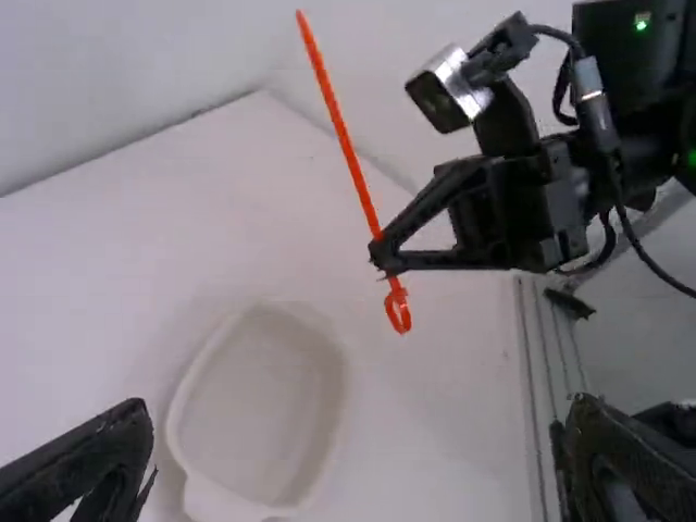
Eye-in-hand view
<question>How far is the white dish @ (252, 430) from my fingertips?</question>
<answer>The fingertips are 12.9 in from the white dish @ (252, 430).</answer>
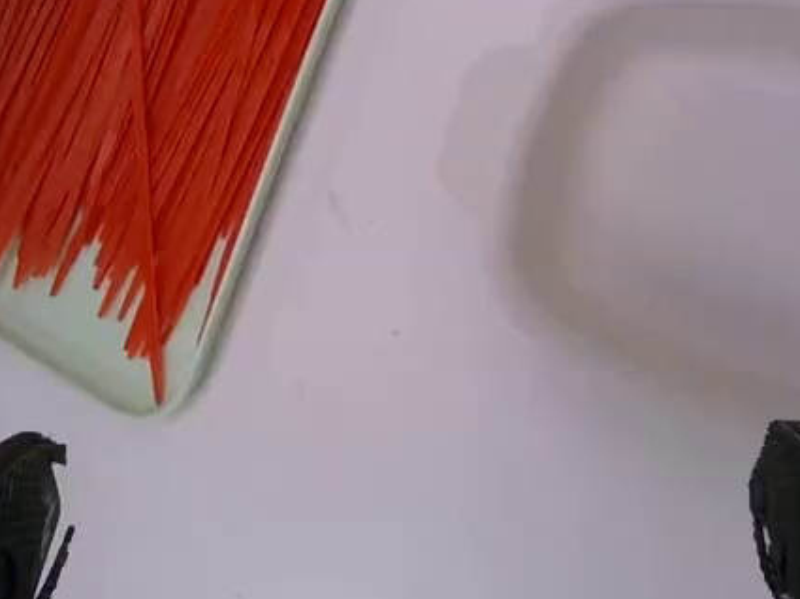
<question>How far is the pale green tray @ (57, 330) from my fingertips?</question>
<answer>The fingertips are 13.0 in from the pale green tray @ (57, 330).</answer>
